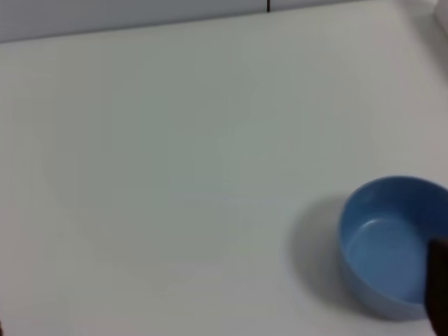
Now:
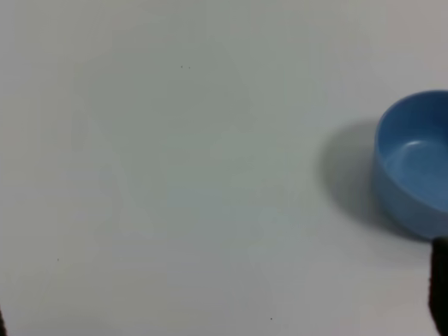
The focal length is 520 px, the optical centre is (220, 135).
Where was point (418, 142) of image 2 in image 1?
[377, 220]
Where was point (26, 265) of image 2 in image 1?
out of view
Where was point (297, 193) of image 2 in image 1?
[271, 282]
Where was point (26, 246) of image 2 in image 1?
out of view
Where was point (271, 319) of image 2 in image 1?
out of view
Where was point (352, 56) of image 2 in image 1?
[311, 129]
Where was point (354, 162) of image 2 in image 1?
[321, 244]
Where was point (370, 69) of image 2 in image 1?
[328, 142]
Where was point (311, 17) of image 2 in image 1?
[270, 90]
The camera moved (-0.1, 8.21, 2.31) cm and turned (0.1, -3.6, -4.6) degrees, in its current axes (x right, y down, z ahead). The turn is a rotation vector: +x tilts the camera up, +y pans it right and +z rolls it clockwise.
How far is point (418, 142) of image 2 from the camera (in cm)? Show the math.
In image 1: (377, 220)
Lens distortion: small
With the camera's turn undone = (377, 220) rotated by (-0.1, 3.6, 4.6) degrees = (406, 237)
Shift in y = 237 − 142 = 95 px
Pixels from centre = 237 − 135 = 102 px
Depth = (focal length × move down − pixels from centre × move ahead) ÷ shift = (520 × 8.21 − 102 × 2.31) ÷ 95 = (4269.2 − 235.62) ÷ 95 = 4033.58 ÷ 95 = 42.5 cm
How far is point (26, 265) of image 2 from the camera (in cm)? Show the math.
In image 1: out of view, so can't triangulate
Depth ≈ 37.8 cm
